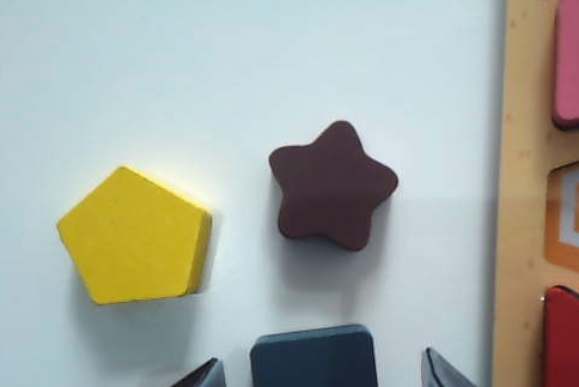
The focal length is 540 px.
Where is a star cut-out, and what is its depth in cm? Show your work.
Pixel: (331, 183)
Endpoints: (327, 129), (344, 247)
Apparent size = √((344 - 327)² + (247 - 129)²) = 119 px
Real size ≈ 3.1 cm
Depth = focal length × real size / apparent size = 540 × 3.1 / 119 = 14.1 cm
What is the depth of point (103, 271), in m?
0.14
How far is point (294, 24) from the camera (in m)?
0.15
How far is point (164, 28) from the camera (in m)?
0.15
